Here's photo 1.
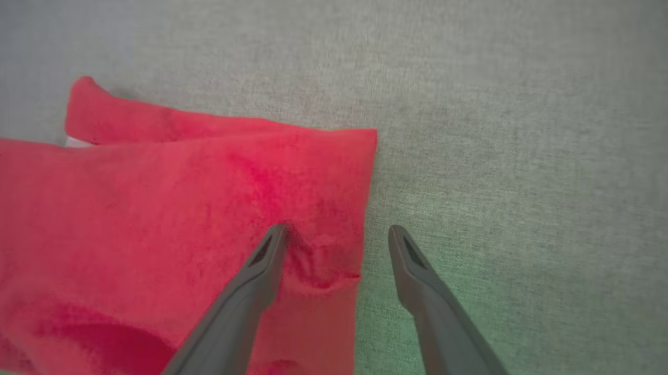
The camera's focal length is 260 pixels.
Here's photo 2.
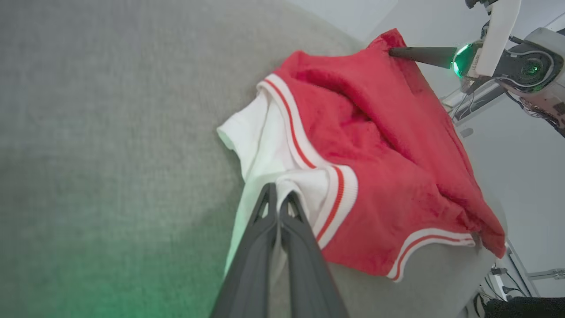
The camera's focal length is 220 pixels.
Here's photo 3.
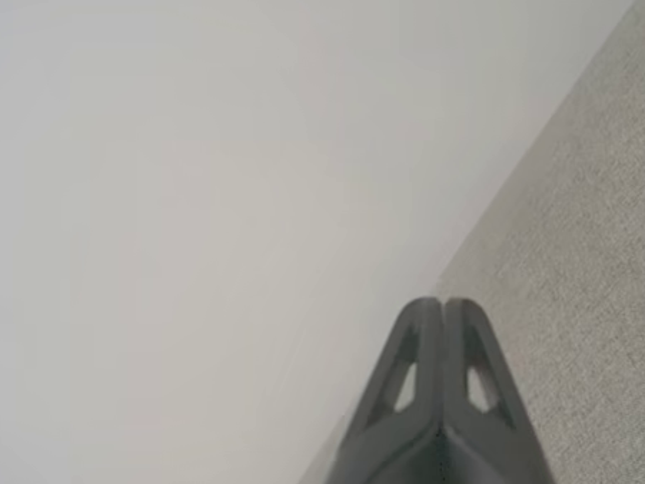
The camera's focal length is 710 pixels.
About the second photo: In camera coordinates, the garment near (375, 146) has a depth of 18.6 cm.
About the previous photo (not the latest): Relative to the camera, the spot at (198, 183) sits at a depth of 11.0 cm.
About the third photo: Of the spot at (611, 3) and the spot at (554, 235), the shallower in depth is the spot at (554, 235).
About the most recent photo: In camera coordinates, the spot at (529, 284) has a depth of 32.7 cm.
